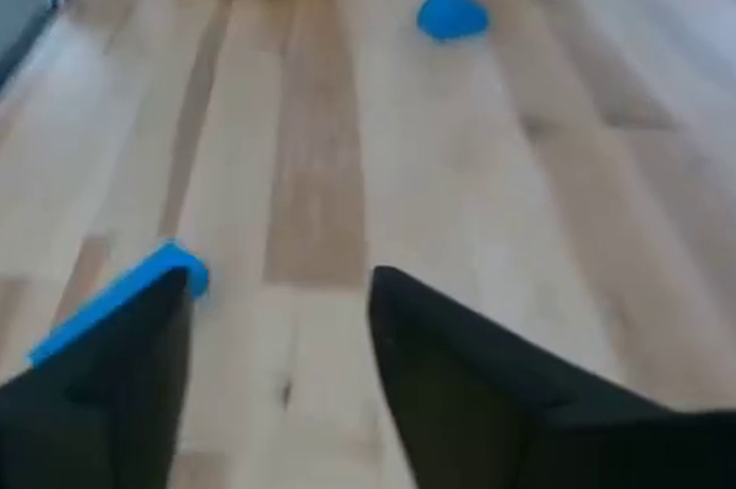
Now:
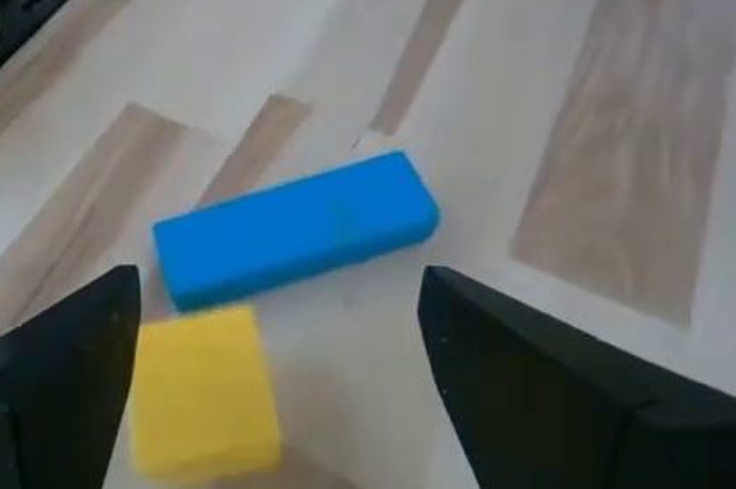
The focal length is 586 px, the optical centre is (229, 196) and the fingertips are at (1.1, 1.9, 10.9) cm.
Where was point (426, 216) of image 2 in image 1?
[201, 276]
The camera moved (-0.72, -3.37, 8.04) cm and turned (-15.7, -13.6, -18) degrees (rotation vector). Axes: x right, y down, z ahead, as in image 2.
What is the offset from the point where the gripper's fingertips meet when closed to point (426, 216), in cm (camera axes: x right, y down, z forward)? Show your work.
In image 1: (201, 276)
Lens distortion: small
With the camera's turn undone = (201, 276) rotated by (15.7, 13.6, 18) degrees = (342, 126)
Parallax in y = 126 − 216 = -90 px
Pixels from centre = 126 − 196 = -70 px
Depth = (focal length × move down − pixels from centre × move ahead) / parallax = (586 × (-3.37) − (-70) × 8.04) / (-90) = (-1974.82 − (-562.8)) / (-90) = -1412.02 / (-90) = 15.7 cm
Right of the camera = (x − centre x) × depth / focal length = (426 − 229) × 15.7 / 586 = 5.3 cm
Down from the camera = (y − centre y) × depth / focal length = (216 − 196) × 15.7 / 586 = 0.5 cm
Offset = (right, down, depth) − fingertips = (5.3, 0.5, 15.7) − (1.1, 1.9, 10.9) = (4.2, -1.4, 4.8) cm
Between the fingers? no
